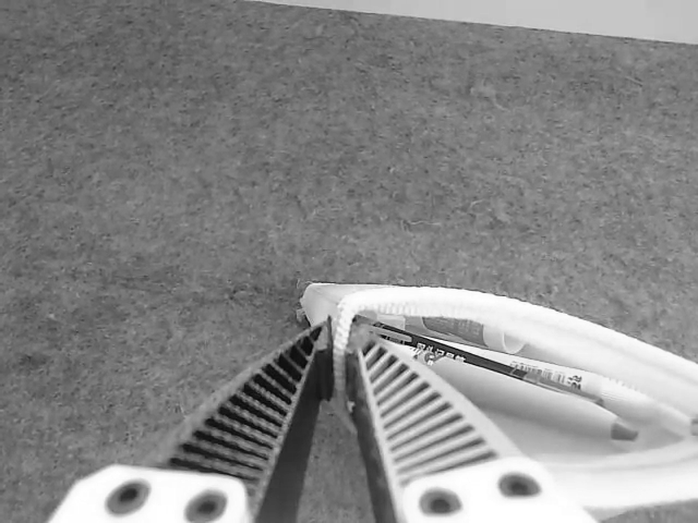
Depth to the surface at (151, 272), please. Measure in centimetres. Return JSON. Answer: {"result_cm": 32.7}
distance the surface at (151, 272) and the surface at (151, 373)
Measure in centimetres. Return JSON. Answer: {"result_cm": 6.8}
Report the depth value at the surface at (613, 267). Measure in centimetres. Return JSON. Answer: {"result_cm": 34.4}
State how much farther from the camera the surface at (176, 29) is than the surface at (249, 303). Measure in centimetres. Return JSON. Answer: {"result_cm": 11.7}
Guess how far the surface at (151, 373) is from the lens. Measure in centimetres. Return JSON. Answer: {"result_cm": 29.7}
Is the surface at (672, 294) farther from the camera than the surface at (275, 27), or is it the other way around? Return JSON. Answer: {"result": "surface at (275, 27)"}
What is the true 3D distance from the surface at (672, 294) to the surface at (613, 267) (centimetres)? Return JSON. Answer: {"result_cm": 4.1}
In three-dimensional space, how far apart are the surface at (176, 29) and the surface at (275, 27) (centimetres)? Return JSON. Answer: {"result_cm": 8.7}
